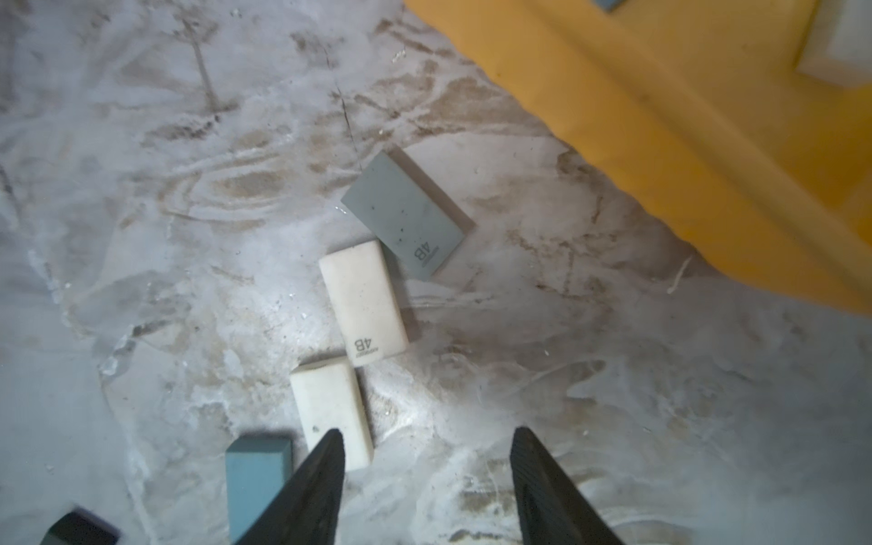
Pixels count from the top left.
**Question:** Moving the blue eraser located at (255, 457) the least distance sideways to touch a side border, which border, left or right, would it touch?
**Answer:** Left

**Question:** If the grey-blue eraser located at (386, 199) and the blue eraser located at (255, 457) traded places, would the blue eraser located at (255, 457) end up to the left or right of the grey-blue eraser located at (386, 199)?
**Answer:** Right

